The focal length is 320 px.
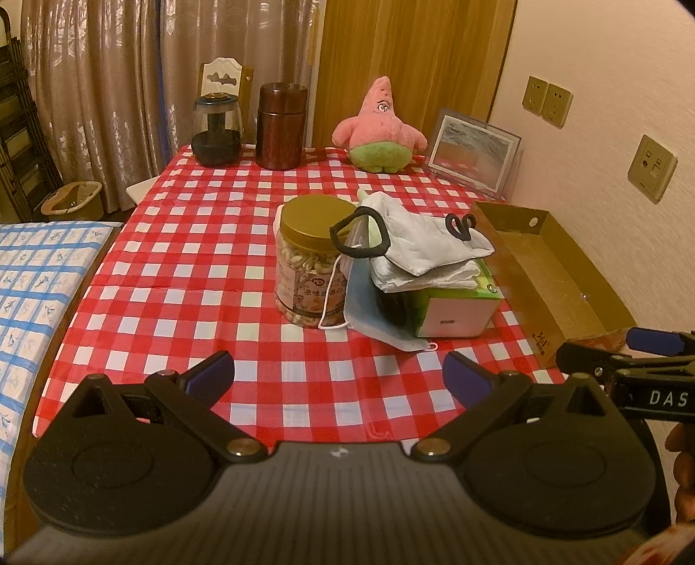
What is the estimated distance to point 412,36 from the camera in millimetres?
636

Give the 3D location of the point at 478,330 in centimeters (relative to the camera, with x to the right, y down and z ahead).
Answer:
(18.1, 7.2, 39.2)

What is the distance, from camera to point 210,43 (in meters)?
1.184

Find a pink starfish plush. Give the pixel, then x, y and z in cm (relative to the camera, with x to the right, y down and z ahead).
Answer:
(380, 128), at (9.5, -32.8, 67.4)

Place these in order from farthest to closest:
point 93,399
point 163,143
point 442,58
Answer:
point 163,143
point 442,58
point 93,399

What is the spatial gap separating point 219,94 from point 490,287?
0.686 metres

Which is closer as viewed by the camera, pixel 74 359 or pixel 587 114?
pixel 74 359

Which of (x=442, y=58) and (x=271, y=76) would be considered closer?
(x=442, y=58)

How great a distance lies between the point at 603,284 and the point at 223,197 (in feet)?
2.431

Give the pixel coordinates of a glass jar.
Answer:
(216,131)

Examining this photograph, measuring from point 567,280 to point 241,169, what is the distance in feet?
2.408

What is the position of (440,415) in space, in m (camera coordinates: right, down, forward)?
(0.111, 0.152, 0.319)

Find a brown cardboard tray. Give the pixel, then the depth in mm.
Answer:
(552, 270), 540 mm

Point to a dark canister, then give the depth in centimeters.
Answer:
(280, 126), 64.9 centimeters

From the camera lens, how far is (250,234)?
52.3 centimetres

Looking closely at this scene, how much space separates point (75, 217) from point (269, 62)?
133.4cm

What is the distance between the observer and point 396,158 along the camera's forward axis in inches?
28.20

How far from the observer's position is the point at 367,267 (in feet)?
1.102

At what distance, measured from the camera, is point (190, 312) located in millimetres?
387

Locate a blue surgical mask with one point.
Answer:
[369, 315]

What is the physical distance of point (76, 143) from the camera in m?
1.378

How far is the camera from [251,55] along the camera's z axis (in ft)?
4.227

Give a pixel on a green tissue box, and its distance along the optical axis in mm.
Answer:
[452, 311], 364 mm
